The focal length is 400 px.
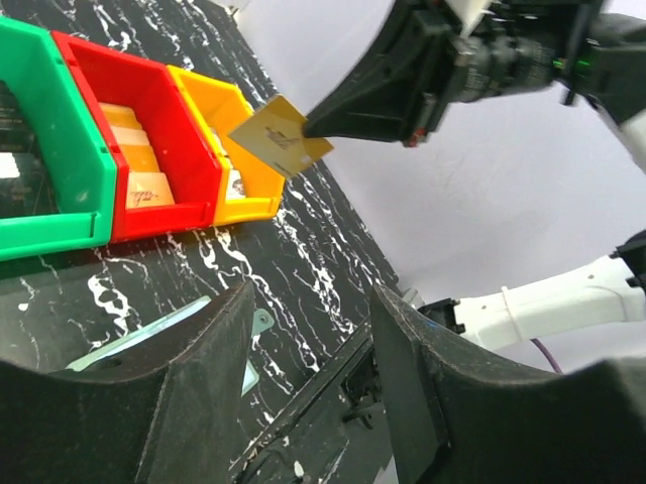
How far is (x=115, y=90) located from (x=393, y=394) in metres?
0.438

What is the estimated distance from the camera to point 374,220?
833 millimetres

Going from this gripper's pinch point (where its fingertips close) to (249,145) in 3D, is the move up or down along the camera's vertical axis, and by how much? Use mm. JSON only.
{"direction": "up", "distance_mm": 98}

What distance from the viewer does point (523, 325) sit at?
1.528 ft

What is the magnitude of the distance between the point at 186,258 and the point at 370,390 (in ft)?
0.989

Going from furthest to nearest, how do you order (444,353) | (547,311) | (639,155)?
(547,311) > (639,155) > (444,353)

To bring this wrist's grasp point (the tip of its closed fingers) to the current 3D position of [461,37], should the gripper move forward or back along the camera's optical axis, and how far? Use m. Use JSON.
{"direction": "forward", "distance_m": 0.106}

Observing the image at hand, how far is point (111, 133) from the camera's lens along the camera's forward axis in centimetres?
32.0

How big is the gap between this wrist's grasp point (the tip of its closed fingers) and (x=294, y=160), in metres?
0.218

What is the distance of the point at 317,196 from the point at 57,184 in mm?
458

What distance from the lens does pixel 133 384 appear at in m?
0.052

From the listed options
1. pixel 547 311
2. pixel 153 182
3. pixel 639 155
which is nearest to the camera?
pixel 639 155

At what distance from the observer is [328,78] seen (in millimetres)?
817

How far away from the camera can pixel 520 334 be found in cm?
47.1

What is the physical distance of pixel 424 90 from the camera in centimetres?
28.7

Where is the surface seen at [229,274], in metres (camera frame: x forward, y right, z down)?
(0.459, -0.100, 0.034)

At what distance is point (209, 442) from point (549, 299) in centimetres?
46.8

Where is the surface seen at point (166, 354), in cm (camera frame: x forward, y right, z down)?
(8.0, -3.0, 2.2)

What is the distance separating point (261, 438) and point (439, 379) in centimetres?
36.1

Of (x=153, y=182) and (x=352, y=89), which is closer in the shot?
(x=352, y=89)

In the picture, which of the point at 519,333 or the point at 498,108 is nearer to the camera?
the point at 519,333

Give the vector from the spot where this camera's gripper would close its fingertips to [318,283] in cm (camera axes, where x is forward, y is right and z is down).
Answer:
(43.7, 0.6, 3.9)

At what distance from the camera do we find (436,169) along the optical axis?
75.2cm

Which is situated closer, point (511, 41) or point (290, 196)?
point (511, 41)

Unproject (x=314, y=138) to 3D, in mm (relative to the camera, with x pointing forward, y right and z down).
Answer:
(331, -1, -89)

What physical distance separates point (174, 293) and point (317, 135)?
0.680ft

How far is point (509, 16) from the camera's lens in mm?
291
